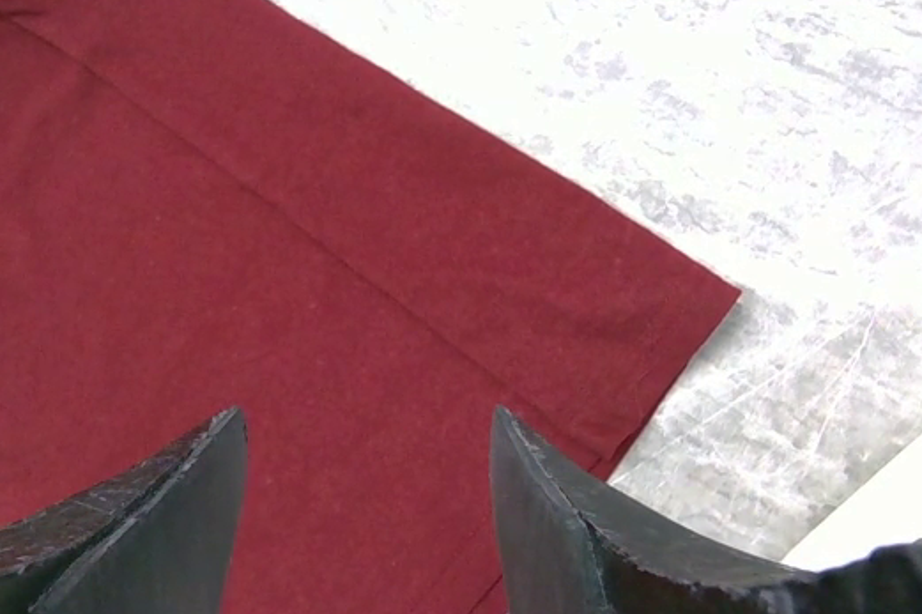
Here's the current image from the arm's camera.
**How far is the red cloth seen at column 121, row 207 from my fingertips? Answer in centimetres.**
approximately 22.2 cm

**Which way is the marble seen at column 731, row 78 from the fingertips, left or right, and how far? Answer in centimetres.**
right by 14.1 cm

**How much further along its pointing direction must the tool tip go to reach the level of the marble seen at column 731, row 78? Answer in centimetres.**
approximately 17.8 cm

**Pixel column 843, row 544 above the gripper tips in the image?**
no

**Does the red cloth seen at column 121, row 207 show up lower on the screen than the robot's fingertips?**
no

